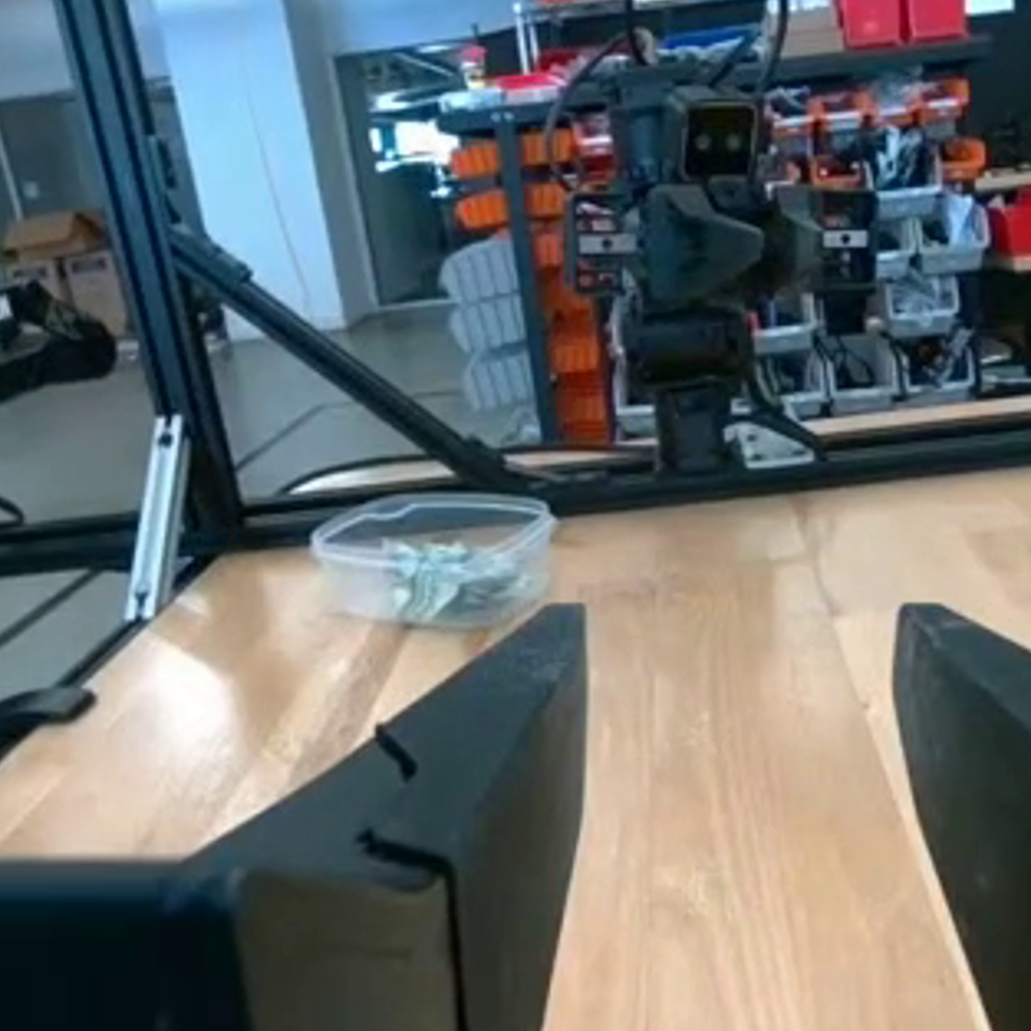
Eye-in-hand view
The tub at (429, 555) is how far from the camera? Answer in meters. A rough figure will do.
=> 0.62 m
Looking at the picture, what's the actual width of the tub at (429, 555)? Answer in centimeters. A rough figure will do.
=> 13 cm
